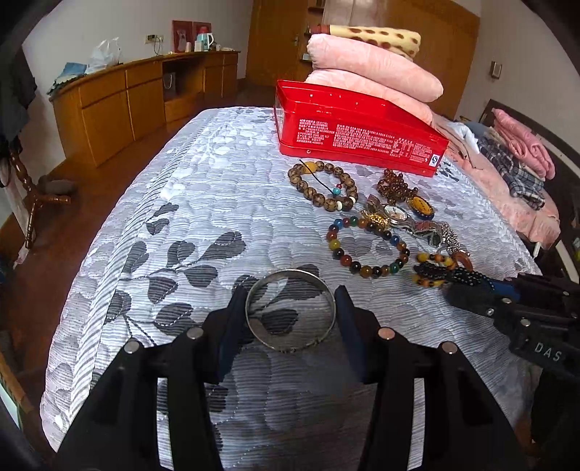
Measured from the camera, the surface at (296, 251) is 0.15 meters away.
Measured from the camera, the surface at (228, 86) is 2.18 meters away.
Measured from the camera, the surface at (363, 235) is 0.18 meters away.
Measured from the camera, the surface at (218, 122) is 0.32 meters away.
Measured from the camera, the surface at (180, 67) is 1.46 meters away.
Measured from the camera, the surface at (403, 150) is 0.25 meters away.
